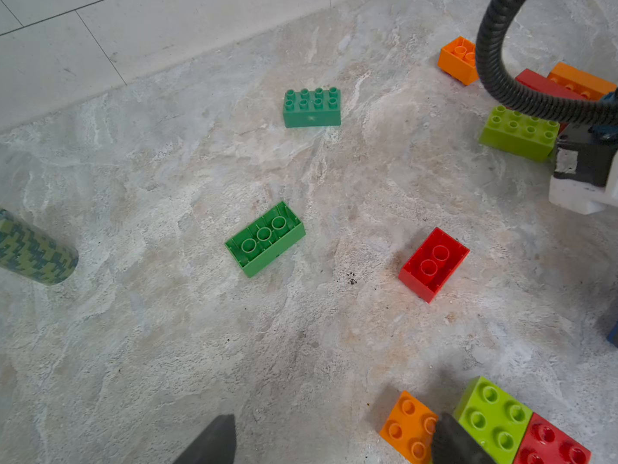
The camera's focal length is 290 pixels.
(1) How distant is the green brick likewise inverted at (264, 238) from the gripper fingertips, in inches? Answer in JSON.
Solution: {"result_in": 7.3}
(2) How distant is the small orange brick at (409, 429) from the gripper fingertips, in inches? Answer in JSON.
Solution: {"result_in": 4.4}
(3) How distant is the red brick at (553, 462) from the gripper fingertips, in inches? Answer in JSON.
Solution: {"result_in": 5.6}
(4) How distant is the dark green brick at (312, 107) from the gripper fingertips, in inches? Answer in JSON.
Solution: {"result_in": 11.7}
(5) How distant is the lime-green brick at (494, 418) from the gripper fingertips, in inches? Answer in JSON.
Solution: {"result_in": 4.8}
